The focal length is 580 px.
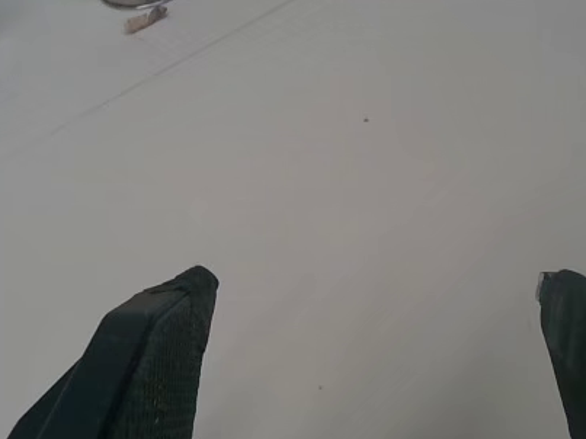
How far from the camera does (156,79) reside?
0.333 metres

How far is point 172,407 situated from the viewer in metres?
0.079

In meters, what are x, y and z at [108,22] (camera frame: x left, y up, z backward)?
(0.119, 0.128, -0.382)

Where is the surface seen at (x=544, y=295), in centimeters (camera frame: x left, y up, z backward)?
(-4.4, -1.3, -9.7)

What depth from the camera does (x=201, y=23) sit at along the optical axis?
367 mm

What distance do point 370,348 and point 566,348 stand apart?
3.86 inches

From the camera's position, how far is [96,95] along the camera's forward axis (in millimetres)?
330

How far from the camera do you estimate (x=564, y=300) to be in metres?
0.088

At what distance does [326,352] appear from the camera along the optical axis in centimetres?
18.3

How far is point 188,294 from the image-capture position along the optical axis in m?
0.089

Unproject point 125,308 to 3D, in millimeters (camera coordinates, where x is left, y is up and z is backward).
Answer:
(23, -12, -80)

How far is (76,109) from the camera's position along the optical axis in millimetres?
323

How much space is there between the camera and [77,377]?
67mm

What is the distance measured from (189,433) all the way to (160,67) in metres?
0.286
